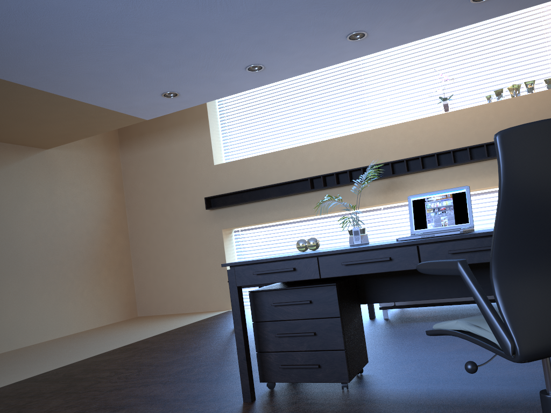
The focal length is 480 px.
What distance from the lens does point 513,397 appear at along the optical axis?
2.53m

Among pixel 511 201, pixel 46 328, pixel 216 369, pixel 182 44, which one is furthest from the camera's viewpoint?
pixel 46 328

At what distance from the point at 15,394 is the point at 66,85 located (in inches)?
126

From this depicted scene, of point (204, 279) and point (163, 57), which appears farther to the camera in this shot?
point (204, 279)

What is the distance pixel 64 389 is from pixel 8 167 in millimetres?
4388

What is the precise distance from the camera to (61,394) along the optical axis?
3.86 m

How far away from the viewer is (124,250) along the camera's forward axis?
29.6 ft

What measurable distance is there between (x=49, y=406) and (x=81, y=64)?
3205 millimetres

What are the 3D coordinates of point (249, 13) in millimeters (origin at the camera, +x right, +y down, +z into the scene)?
(-225, -1812, 4207)

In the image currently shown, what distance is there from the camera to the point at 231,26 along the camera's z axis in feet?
14.4

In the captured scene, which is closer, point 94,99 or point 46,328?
point 94,99

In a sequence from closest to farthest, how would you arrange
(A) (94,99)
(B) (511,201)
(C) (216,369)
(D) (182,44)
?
1. (B) (511,201)
2. (C) (216,369)
3. (D) (182,44)
4. (A) (94,99)

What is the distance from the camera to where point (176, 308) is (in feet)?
28.6

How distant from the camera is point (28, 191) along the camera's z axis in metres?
7.36

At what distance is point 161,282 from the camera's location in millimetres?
8870

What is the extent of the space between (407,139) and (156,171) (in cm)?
459

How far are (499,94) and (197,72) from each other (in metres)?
4.07

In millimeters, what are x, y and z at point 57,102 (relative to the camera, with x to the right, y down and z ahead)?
(-2625, -1404, 5739)

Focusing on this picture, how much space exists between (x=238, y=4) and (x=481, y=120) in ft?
13.3

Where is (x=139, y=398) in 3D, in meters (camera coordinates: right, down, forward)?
(-0.99, 1.30, 3.45)

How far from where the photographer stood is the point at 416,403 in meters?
2.62

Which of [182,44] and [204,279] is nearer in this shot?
[182,44]

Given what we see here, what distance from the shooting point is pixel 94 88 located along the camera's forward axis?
5471 mm
